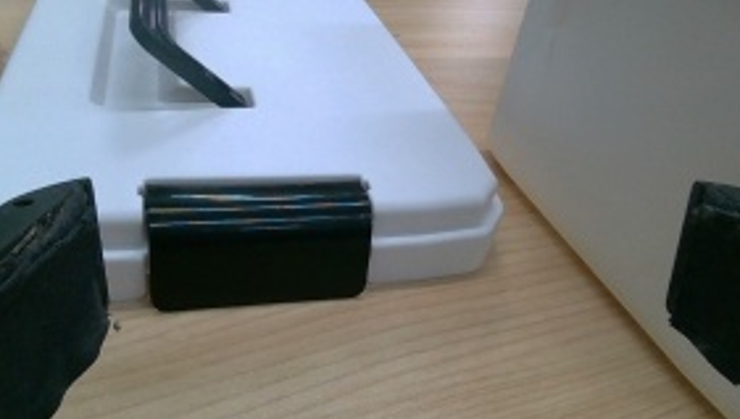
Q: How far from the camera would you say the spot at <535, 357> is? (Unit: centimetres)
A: 18.0 centimetres
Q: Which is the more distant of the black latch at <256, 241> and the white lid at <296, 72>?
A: The white lid
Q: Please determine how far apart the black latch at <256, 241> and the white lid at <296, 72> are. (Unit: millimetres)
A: 99 millimetres
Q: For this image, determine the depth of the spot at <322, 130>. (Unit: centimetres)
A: 20.6 centimetres
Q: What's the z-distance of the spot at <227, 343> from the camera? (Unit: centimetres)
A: 16.1 centimetres
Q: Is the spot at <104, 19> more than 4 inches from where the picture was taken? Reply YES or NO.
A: YES
